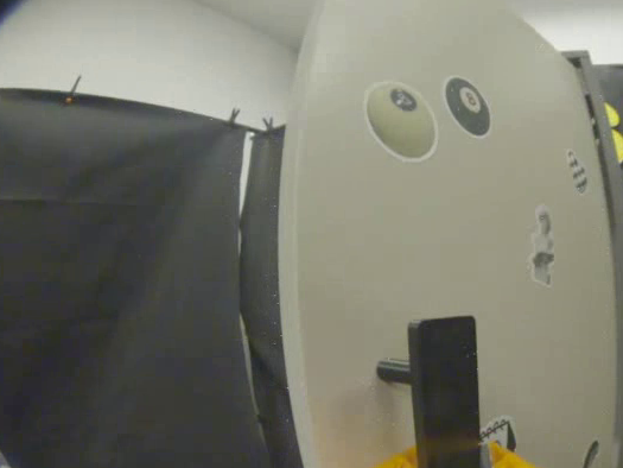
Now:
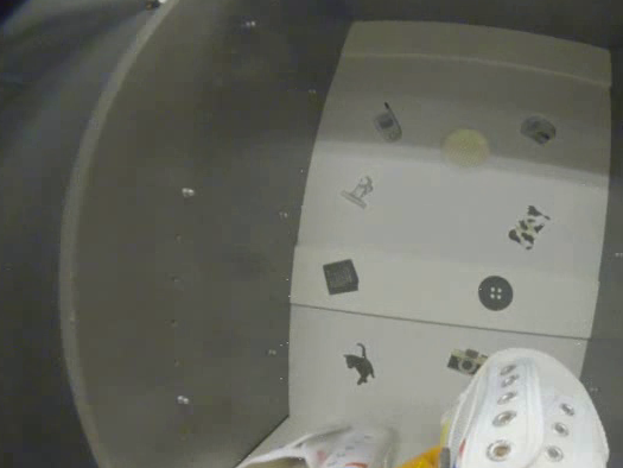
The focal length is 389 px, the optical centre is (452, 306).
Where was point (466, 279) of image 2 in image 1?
[533, 211]
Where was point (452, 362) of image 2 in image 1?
[537, 265]
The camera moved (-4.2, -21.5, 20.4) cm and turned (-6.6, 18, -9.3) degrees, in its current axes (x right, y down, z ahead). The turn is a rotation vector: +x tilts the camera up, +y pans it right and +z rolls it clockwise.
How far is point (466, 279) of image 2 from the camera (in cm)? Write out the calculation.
In image 1: (533, 211)
Lens distortion: too large to triangulate
Estimated depth ≈ 41.8 cm
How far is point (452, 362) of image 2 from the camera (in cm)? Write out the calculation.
In image 1: (537, 265)
Lens distortion: too large to triangulate
Estimated depth ≈ 42.6 cm
